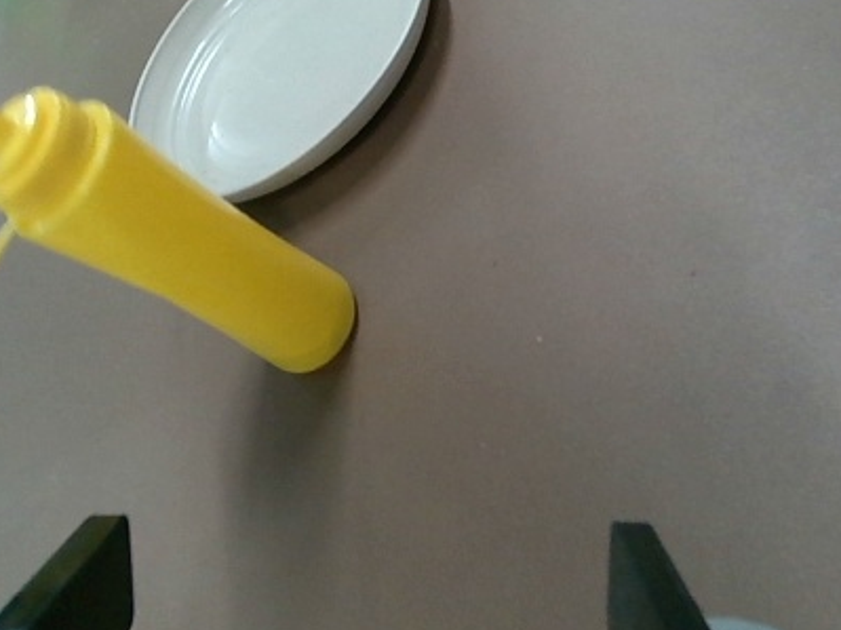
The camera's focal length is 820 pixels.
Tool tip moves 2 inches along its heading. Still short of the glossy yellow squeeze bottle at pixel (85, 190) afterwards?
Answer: Yep
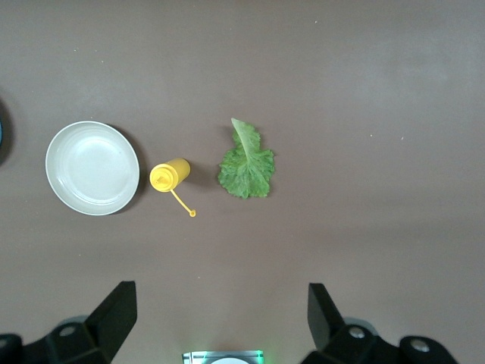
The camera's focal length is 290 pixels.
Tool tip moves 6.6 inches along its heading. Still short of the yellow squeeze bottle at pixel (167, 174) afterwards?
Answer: Yep
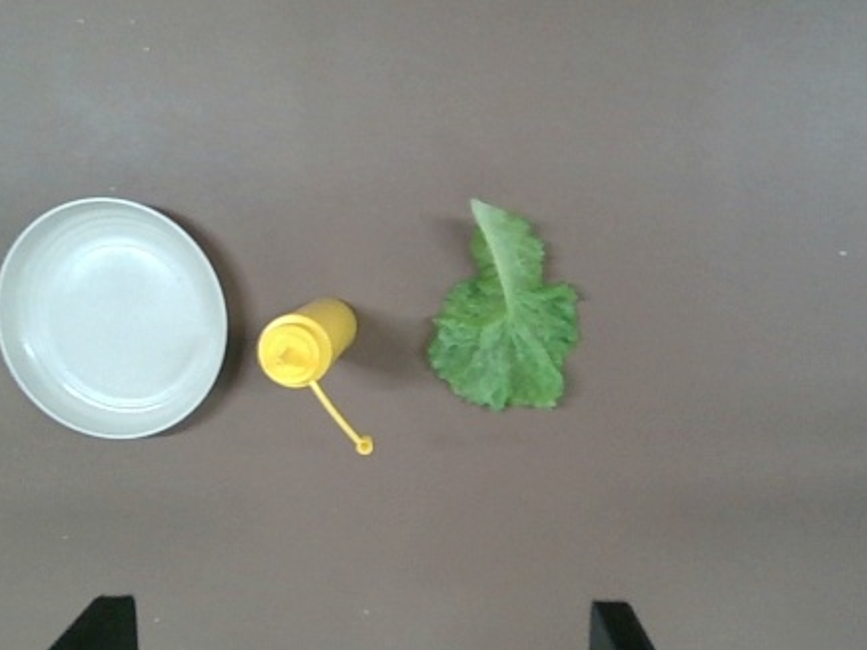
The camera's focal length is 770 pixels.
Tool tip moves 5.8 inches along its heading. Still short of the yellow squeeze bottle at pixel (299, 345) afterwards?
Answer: Yep
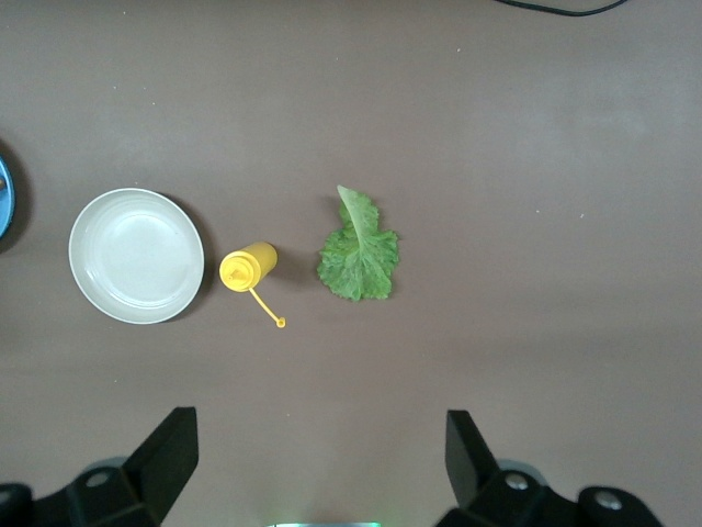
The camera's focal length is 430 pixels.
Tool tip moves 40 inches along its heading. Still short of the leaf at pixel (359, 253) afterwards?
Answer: Nope
